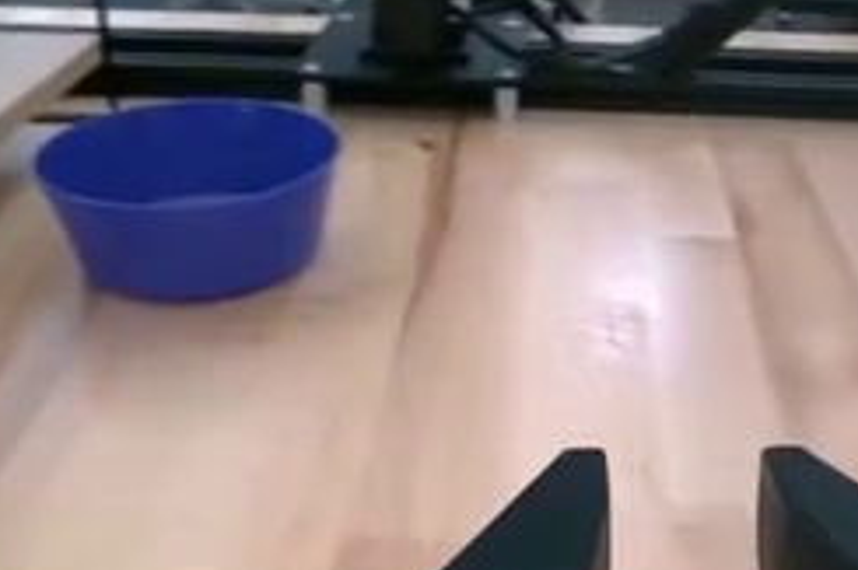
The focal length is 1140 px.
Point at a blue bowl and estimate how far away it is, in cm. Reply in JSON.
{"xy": [131, 162], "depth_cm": 49.5}
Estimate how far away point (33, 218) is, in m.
0.50
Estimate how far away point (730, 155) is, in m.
0.61
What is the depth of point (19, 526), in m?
0.32
